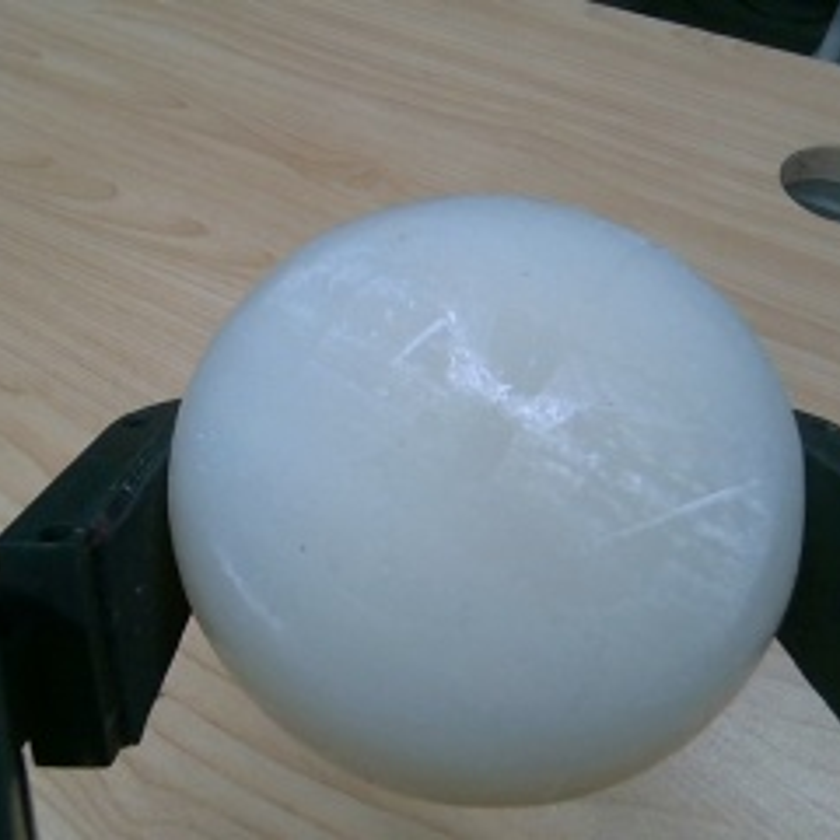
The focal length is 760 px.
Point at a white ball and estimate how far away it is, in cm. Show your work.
Location: (488, 477)
Edge pixels: (173, 500), (799, 500)
Size in pixels = 799 − 173 = 626 px
True size ≈ 6.2 cm
Depth = focal length × true size ÷ size in pixels = 760 × 6.2 ÷ 626 = 7.5 cm
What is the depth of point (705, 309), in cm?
7.9
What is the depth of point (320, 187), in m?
0.318
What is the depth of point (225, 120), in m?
0.348
